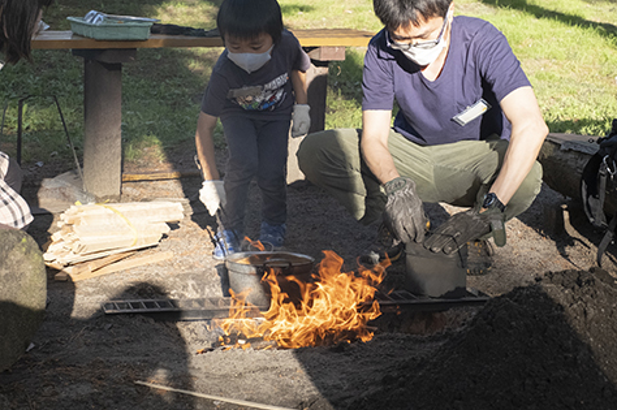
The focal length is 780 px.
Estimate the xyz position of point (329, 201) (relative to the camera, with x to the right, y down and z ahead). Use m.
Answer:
(0.15, -0.03, 5.50)

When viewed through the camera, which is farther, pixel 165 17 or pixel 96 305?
pixel 165 17

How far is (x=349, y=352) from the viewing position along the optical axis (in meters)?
3.25

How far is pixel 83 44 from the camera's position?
15.6 feet

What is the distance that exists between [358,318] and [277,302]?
36 cm

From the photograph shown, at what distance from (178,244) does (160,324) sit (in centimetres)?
116

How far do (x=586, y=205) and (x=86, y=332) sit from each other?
8.69 ft

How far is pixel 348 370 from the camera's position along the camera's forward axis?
306cm

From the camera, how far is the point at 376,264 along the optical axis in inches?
161

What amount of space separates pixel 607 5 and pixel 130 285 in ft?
34.7

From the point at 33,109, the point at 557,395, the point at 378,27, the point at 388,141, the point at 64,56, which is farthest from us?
the point at 378,27

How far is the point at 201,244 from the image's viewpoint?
4.62m

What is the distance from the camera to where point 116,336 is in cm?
336

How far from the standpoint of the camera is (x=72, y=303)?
147 inches

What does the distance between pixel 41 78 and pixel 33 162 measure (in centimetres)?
259

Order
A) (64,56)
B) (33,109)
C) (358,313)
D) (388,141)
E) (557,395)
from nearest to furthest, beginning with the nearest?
1. (557,395)
2. (358,313)
3. (388,141)
4. (33,109)
5. (64,56)

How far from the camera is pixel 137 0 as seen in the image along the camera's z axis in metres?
11.2

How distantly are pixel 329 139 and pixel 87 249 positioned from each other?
1407mm

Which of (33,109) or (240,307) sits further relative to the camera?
(33,109)

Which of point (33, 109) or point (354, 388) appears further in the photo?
point (33, 109)

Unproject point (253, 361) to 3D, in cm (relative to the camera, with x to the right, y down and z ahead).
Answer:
(-22, 62, 313)

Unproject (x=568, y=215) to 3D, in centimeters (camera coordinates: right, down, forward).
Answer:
(160, 6, 477)

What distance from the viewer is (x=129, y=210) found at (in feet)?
14.4
